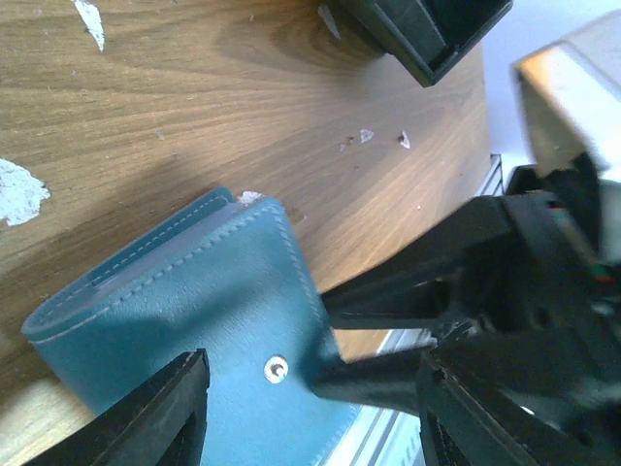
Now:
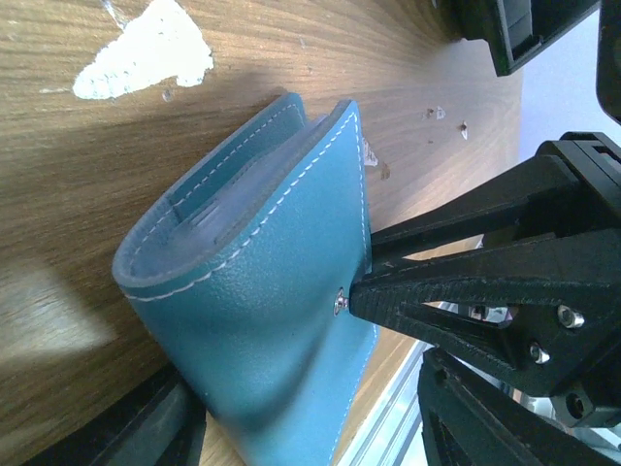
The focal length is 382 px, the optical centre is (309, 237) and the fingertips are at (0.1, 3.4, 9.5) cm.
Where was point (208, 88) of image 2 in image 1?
[47, 217]
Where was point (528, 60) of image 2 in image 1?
[450, 68]
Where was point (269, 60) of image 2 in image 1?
[119, 166]
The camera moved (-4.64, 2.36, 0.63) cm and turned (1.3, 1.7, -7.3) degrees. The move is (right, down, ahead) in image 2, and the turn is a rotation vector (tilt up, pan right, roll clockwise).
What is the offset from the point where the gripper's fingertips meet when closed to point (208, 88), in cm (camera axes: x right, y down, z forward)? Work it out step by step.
In image 1: (47, 217)
Lens distortion: small
Without the rotation = (47, 217) rotated by (-1.3, -1.7, 7.3) degrees = (35, 191)
Shift in x = 35 - 208 = -173 px
Pixels from centre = 35 - 309 = -274 px
Depth = (focal length * move right - pixels from centre * move ahead) / shift = (382 * (-4.64) - (-274) * 0.63) / (-173) = (-1772.48 - (-172.62)) / (-173) = -1599.86 / (-173) = 9.2 cm
Right of the camera = (x - centre x) * depth / focal length = (208 - 309) * 9.2 / 382 = -2.4 cm
Down from the camera = (y - centre y) * depth / focal length = (88 - 237) * 9.2 / 382 = -3.6 cm
Offset = (right, down, depth) - fingertips = (-2.4, -3.6, 9.2) - (0.1, 3.4, 9.5) = (-2.5, -7.0, -0.3) cm
Would the fingertips close on that exact spot? no
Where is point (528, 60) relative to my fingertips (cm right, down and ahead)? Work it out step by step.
In image 1: (450, 68)
Lens distortion: small
Without the rotation = (450, 68) rotated by (-1.3, -1.7, 7.3) degrees = (455, 98)
Shift in x = 455 - 528 = -73 px
Pixels from centre = 455 - 309 = 146 px
Depth = (focal length * move right - pixels from centre * move ahead) / shift = (382 * (-4.64) - 146 * 0.63) / (-73) = (-1772.48 - 91.98) / (-73) = -1864.46 / (-73) = 25.5 cm
Right of the camera ~ 14.8 cm
Down from the camera ~ -11.9 cm
Offset = (right, down, depth) - fingertips = (14.8, -11.9, 25.5) - (0.1, 3.4, 9.5) = (14.7, -15.3, 16.0) cm
Would the fingertips close on that exact spot? no
